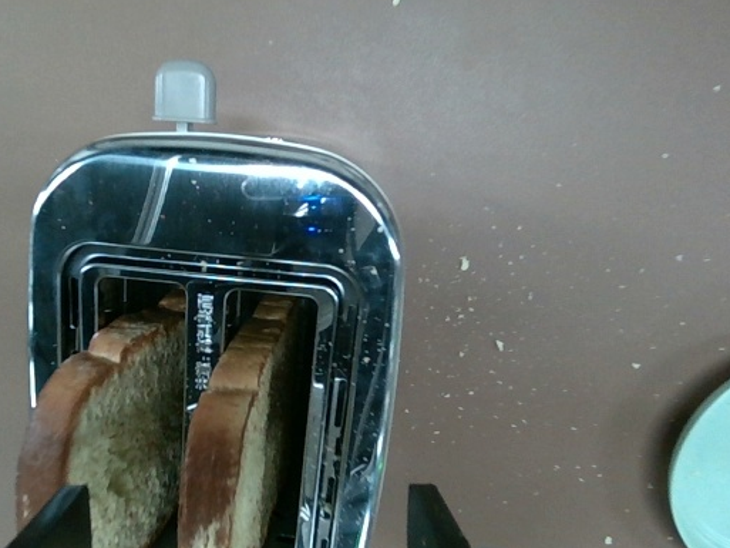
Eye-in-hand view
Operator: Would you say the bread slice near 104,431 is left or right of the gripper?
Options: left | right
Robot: left
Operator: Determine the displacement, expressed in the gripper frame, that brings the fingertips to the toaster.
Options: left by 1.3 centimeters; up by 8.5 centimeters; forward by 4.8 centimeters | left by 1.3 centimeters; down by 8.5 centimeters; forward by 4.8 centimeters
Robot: left by 1.3 centimeters; up by 8.5 centimeters; forward by 4.8 centimeters
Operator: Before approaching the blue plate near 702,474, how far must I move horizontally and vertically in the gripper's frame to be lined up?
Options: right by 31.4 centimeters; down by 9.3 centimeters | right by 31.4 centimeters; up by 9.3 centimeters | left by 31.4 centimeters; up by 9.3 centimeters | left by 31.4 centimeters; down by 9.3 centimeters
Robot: right by 31.4 centimeters; down by 9.3 centimeters
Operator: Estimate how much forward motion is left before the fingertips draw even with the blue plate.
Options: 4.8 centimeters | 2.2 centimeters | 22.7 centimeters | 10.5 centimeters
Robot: 22.7 centimeters
